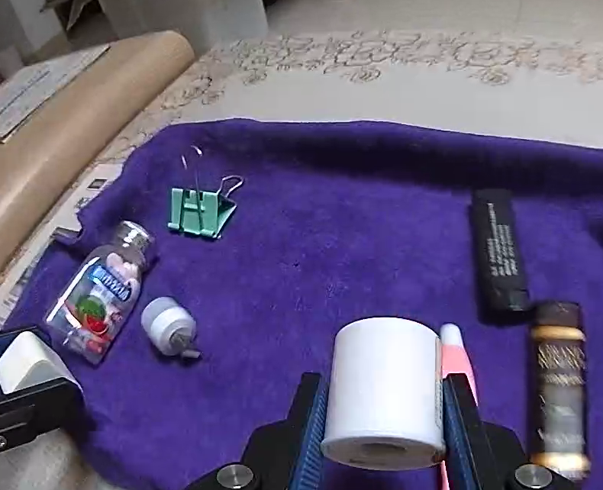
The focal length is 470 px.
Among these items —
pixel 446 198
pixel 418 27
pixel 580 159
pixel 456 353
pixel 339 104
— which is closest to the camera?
pixel 456 353

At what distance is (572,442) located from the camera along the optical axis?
138 mm

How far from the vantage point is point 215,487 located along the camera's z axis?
0.246ft

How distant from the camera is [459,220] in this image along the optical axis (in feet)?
0.780

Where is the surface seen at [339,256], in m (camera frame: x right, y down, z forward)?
(0.020, 0.006, 0.245)

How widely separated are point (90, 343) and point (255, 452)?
18.6 centimetres

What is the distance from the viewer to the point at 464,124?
0.305 meters

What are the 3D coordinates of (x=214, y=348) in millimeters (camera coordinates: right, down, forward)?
(-44, 51, 229)

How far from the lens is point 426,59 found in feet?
1.253

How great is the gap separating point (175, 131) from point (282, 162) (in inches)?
3.62

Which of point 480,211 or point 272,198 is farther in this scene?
point 272,198

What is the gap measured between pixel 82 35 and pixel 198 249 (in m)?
3.357

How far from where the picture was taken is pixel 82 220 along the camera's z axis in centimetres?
27.7

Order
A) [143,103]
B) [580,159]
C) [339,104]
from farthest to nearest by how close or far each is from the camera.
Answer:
[143,103], [339,104], [580,159]

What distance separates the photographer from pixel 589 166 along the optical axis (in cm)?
20.3

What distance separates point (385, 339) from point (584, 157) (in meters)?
0.168

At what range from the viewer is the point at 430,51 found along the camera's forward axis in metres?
0.391

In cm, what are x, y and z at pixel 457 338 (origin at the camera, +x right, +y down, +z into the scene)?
(6.3, 3.8, 18.2)

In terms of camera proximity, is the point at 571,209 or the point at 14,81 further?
the point at 14,81

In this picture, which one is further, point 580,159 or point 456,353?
point 580,159

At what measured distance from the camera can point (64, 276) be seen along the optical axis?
0.268m

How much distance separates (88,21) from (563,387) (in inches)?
147.70

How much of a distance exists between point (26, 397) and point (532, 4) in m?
1.809
